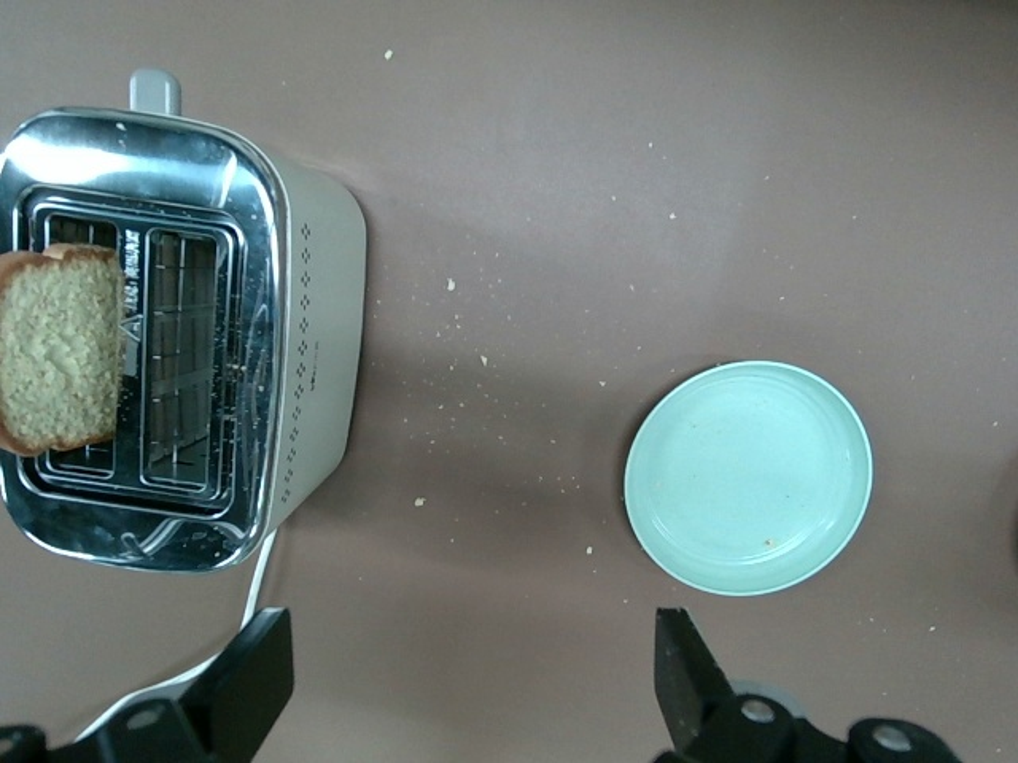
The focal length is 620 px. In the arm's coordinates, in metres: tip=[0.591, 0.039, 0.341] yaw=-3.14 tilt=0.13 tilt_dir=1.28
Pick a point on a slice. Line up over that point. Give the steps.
Slice: at (61, 294)
Where the gripper would land: (517, 374)
Offset right in the picture ≈ -0.220 m
Offset up in the picture ≈ 0.080 m
Picture right, in the arm's axes = (cos(yaw), sin(yaw)) = (cos(-3.14), sin(-3.14)) = (-1.000, -0.002)
Picture up, in the arm's axes = (-sin(yaw), cos(yaw)) = (0.002, -1.000)
Move = offset right × picture right + offset up × picture up = -0.220 × (-1.000, -0.002) + 0.080 × (0.002, -1.000) = (0.220, -0.080) m
Goal = tip + move = (0.591, 0.039) + (0.220, -0.080) = (0.811, -0.041) m
Length of the move = √(0.220² + (-0.080)²) = 0.234 m
Already lined up (within 0.02 m)? 0.234 ≥ 0.02, so no
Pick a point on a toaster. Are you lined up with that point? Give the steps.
Toaster: at (239, 242)
Where the gripper would land: (517, 374)
Offset right in the picture ≈ -0.135 m
Offset up in the picture ≈ 0.104 m
Picture right, in the arm's axes = (cos(yaw), sin(yaw)) = (cos(-3.14), sin(-3.14)) = (-1.000, -0.002)
Picture up, in the arm's axes = (-sin(yaw), cos(yaw)) = (0.002, -1.000)
Move = offset right × picture right + offset up × picture up = -0.135 × (-1.000, -0.002) + 0.104 × (0.002, -1.000) = (0.135, -0.104) m
Goal = tip + move = (0.591, 0.039) + (0.135, -0.104) = (0.726, -0.065) m
Length of the move = √(0.135² + (-0.104)²) = 0.170 m
Lined up (within 0.02 m)? 0.170 ≥ 0.02, so no
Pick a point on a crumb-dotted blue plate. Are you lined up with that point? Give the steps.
Crumb-dotted blue plate: at (751, 464)
Where the gripper would land: (517, 374)
Offset right in the picture ≈ 0.194 m
Offset up in the picture ≈ -0.078 m
Picture right, in the arm's axes = (cos(yaw), sin(yaw)) = (cos(-3.14), sin(-3.14)) = (-1.000, -0.002)
Picture up, in the arm's axes = (-sin(yaw), cos(yaw)) = (0.002, -1.000)
Move = offset right × picture right + offset up × picture up = 0.194 × (-1.000, -0.002) + (-0.078) × (0.002, -1.000) = (-0.194, 0.078) m
Goal = tip + move = (0.591, 0.039) + (-0.194, 0.078) = (0.397, 0.117) m
Length of the move = √((-0.194)² + 0.078²) = 0.209 m
Lined up (within 0.02 m)? 0.209 ≥ 0.02, so no
